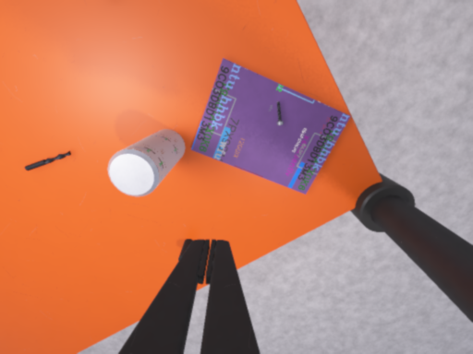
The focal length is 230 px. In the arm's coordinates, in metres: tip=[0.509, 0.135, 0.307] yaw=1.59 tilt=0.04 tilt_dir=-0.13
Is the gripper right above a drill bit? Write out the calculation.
Drill bit: pixel (46, 161)
Going straight down, the gripper lands at: (229, 138)
Gap right in the picture ≈ -0.291 m
Gap up in the picture ≈ -0.046 m
Picture right, in the arm's axes = (cos(yaw), sin(yaw)) = (cos(1.59), sin(1.59)) = (-0.019, 1.000)
Picture up, in the arm's axes = (-sin(yaw), cos(yaw)) = (-1.000, -0.019)
Move = gap right × picture right + gap up × picture up = -0.291 × (-0.019, 1.000) + (-0.046) × (-1.000, -0.019) = (0.052, -0.290) m
New position = tip + move = (0.509, 0.135) + (0.052, -0.290) = (0.561, -0.155) m
Distance to move = √(0.052² + (-0.290)²) = 0.295 m
Lined up (within 0.02 m)? 0.295 ≥ 0.02, so no
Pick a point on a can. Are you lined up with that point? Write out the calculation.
Can: pixel (146, 162)
Going straight down, the gripper lands at: (229, 138)
Gap right in the picture ≈ -0.078 m
Gap up in the picture ≈ -0.002 m
Picture right, in the arm's axes = (cos(yaw), sin(yaw)) = (cos(1.59), sin(1.59)) = (-0.019, 1.000)
Picture up, in the arm's axes = (-sin(yaw), cos(yaw)) = (-1.000, -0.019)
Move = gap right × picture right + gap up × picture up = -0.078 × (-0.019, 1.000) + (-0.002) × (-1.000, -0.019) = (0.003, -0.078) m
New position = tip + move = (0.509, 0.135) + (0.003, -0.078) = (0.512, 0.057) m
Distance to move = √(0.003² + (-0.078)²) = 0.078 m
Lined up (within 0.02 m)? 0.078 ≥ 0.02, so no
